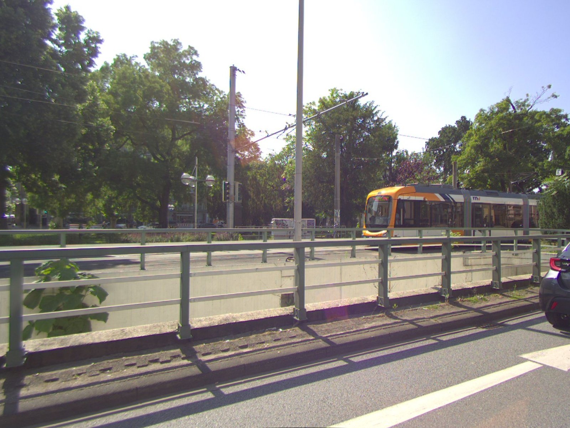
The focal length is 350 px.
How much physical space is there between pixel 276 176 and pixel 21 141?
37.2 metres

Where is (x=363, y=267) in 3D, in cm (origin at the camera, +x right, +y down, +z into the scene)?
(244, 160, 1073)

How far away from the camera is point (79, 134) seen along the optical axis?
830 inches

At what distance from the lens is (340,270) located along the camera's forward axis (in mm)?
10309

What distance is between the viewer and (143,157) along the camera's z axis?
107 ft

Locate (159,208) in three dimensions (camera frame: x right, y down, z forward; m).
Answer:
(-14.75, -0.59, 42.49)

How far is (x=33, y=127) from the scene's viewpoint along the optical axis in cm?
1735

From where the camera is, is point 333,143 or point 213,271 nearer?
point 213,271

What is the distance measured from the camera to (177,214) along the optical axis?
236ft

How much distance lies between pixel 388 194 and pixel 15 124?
17873mm

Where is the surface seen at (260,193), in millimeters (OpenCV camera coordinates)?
(-2969, -2443, 44139)

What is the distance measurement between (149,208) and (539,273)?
43502 millimetres

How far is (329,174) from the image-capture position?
28472 millimetres

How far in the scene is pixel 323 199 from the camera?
29.4 meters

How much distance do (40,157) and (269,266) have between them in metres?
17.4

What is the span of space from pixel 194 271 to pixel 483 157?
38651 millimetres

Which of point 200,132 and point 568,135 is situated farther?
point 568,135

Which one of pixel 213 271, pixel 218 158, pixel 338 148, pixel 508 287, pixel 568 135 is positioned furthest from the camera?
pixel 568 135

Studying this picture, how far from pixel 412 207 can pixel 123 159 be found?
24543mm

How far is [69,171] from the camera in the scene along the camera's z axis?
1993cm

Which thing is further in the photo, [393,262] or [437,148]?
[437,148]

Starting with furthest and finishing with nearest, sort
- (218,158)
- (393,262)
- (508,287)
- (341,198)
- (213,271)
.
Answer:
(218,158), (341,198), (393,262), (213,271), (508,287)

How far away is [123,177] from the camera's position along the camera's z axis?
30.9 metres
